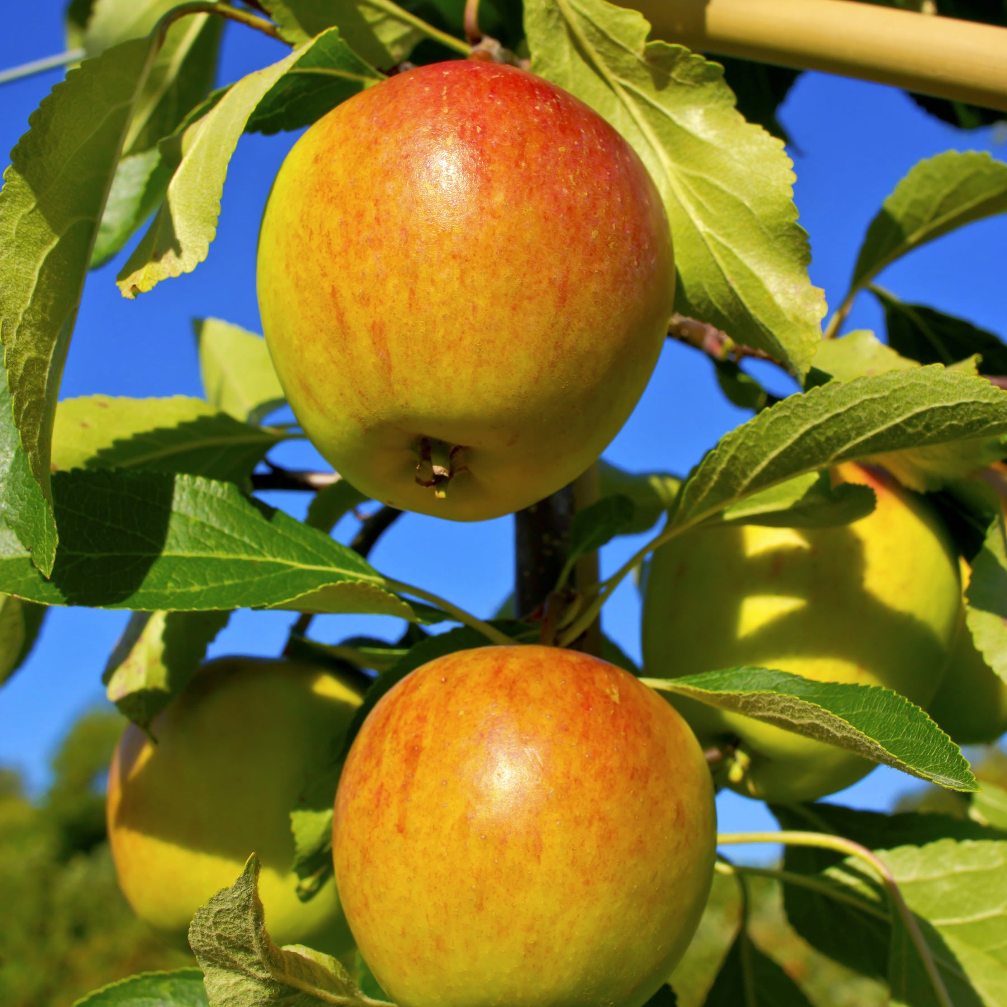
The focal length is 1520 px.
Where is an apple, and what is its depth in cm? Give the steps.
Location: (463, 286)
Endpoints: (459, 520), (471, 60)
Apparent size = √((471 - 459)² + (520 - 60)²) = 460 px
Physical size ≈ 7.9 cm
Depth = focal length × physical size / apparent size = 1520 × 7.9 / 460 = 26.1 cm
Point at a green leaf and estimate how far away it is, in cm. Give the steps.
Location: (835, 719)
Endpoints: (641, 680), (968, 765)
Apparent size = √((968 - 641)² + (765 - 680)²) = 338 px
Physical size ≈ 5.8 cm
Depth = focal length × physical size / apparent size = 1520 × 5.8 / 338 = 26.1 cm
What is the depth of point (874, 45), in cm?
28.6
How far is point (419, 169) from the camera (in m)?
0.259
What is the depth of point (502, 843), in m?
0.253
